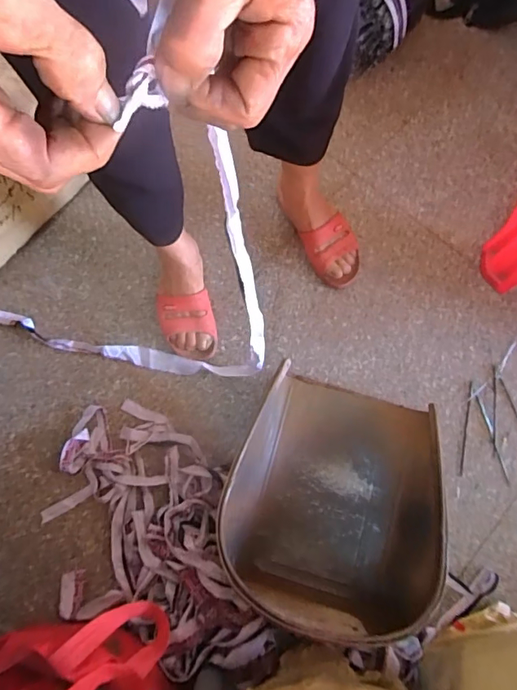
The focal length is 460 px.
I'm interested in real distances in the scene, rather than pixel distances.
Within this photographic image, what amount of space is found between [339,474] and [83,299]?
0.576 meters

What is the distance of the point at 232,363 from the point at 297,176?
1.164 feet

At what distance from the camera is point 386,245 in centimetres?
90.6

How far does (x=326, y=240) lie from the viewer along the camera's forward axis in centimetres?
84.7

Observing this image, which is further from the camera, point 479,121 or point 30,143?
point 479,121

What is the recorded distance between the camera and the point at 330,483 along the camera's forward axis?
793 millimetres

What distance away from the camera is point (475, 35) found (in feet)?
3.430

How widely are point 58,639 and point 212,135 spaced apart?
1.747 ft

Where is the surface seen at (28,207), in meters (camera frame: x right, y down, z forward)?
(-0.410, -0.246, 0.814)

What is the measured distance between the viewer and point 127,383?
821mm

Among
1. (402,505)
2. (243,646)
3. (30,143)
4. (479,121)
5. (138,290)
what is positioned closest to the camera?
(30,143)

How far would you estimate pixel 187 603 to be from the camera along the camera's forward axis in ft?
2.348

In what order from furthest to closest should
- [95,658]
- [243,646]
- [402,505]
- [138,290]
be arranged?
[138,290] > [402,505] > [243,646] > [95,658]

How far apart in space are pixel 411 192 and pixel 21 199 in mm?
744

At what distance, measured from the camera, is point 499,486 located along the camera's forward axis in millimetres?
795

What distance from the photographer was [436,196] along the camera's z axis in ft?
3.081

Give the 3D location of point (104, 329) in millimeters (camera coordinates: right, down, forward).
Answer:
(-287, -28, 849)

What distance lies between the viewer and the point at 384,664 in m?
0.700

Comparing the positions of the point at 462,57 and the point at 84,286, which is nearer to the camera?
the point at 84,286

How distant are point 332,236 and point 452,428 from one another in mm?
411

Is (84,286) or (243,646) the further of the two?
(84,286)

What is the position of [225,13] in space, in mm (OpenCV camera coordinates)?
(-13, -130, 179)

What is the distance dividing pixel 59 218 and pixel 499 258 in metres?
0.853
